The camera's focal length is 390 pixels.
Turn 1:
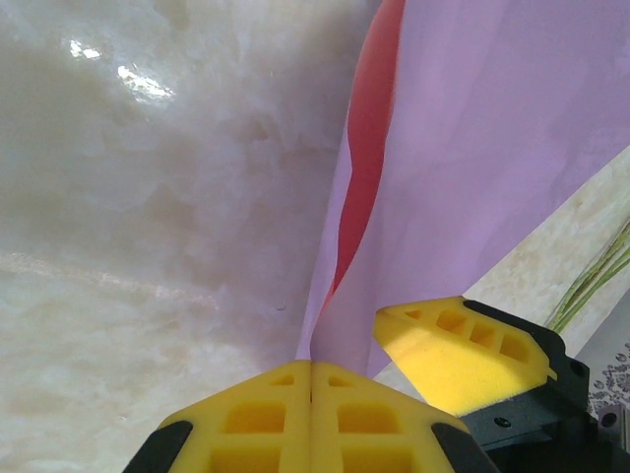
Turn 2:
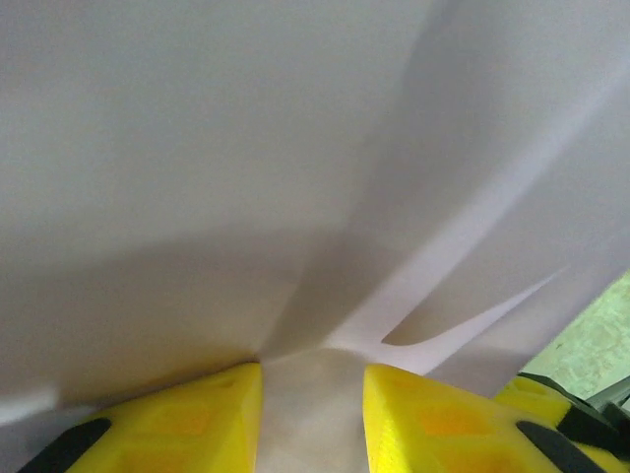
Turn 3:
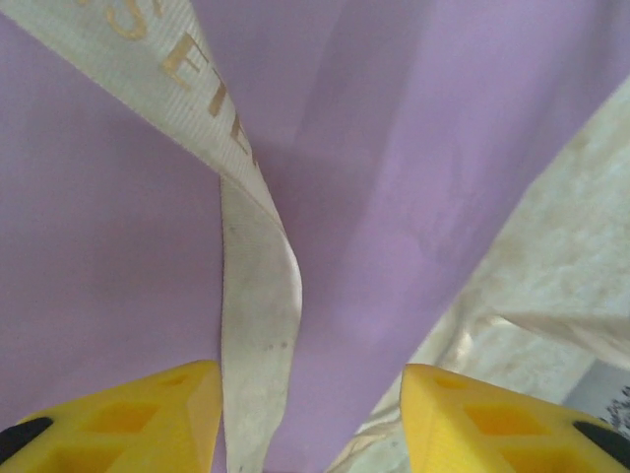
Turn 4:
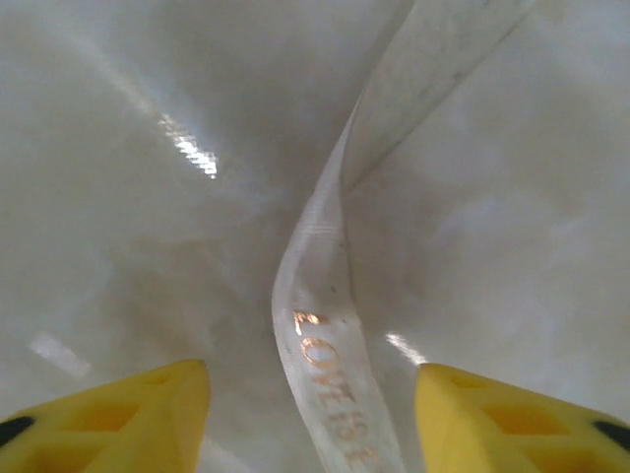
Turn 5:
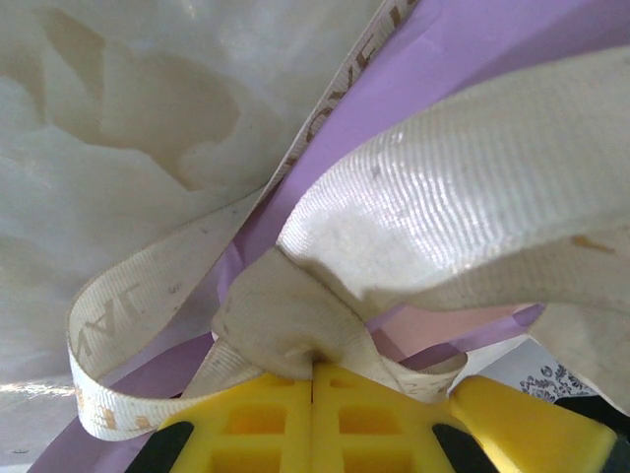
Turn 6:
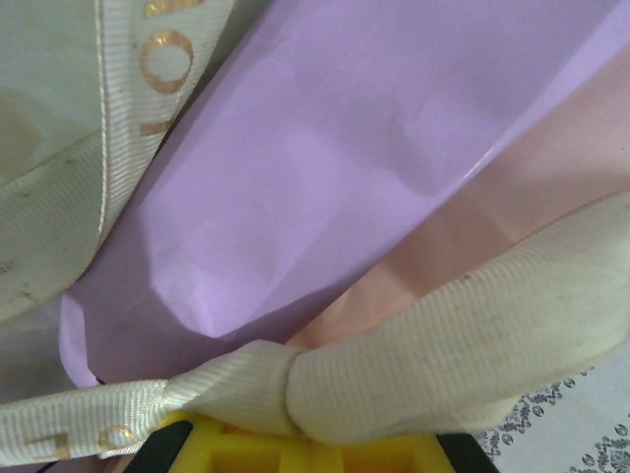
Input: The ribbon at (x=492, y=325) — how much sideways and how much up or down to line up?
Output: 2.7 cm to the right, 3.5 cm up
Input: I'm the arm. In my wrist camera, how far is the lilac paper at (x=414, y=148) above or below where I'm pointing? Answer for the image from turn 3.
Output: 3.7 cm up
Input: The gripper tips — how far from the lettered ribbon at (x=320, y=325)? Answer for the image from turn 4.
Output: 1.6 cm
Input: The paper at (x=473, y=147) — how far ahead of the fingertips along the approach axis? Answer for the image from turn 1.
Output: 18.7 cm
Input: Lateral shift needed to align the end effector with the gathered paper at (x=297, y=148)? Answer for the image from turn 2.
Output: 0.3 cm to the left
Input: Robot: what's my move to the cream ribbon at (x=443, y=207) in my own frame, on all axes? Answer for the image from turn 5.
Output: 2.1 cm to the right, 4.9 cm up, 1.1 cm back
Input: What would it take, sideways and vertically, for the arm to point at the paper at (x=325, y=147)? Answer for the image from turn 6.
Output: 0.3 cm to the right, 5.4 cm up
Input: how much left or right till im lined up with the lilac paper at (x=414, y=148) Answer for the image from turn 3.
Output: 4.0 cm to the right
